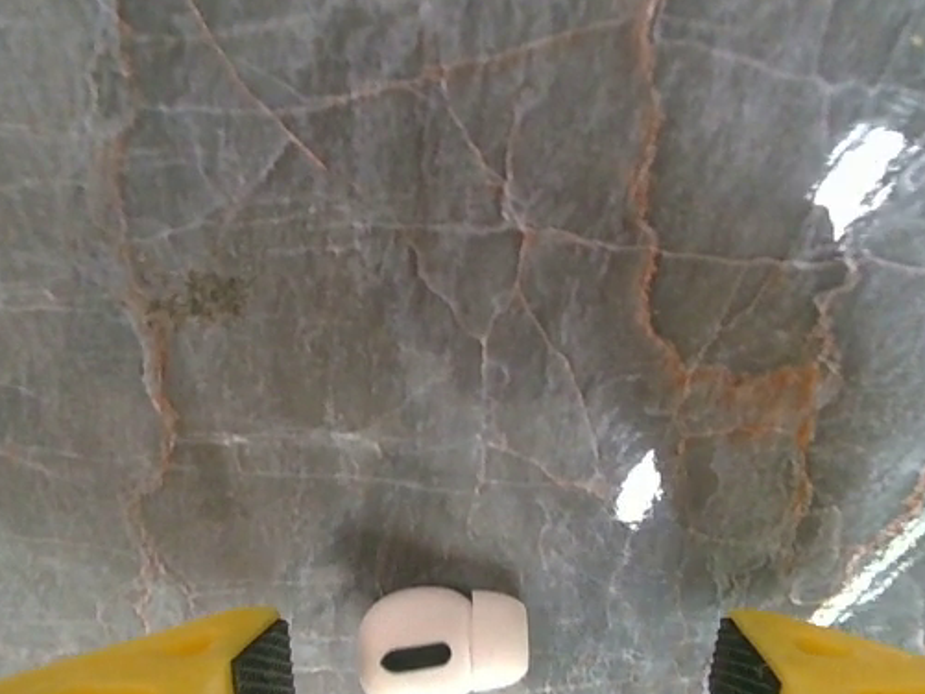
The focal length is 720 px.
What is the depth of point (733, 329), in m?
0.076
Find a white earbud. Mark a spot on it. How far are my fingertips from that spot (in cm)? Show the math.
Where the fingertips would meet: pixel (501, 640), depth ≈ 9.3 cm
White earbud: pixel (442, 648), depth ≈ 8.9 cm
Forward = object depth - fingertip depth = 8.9 - 9.3 = -0.4 cm
Right of the fingertips ≈ -0.7 cm
Down from the fingertips ≈ -0.1 cm
Straight-line distance = sqrt(forward^2 + right^2 + down^2) = sqrt((-0.4)^2 + (-0.7)^2 + (-0.1)^2) = 0.8 cm
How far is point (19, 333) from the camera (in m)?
0.080
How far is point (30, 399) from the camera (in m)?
0.085
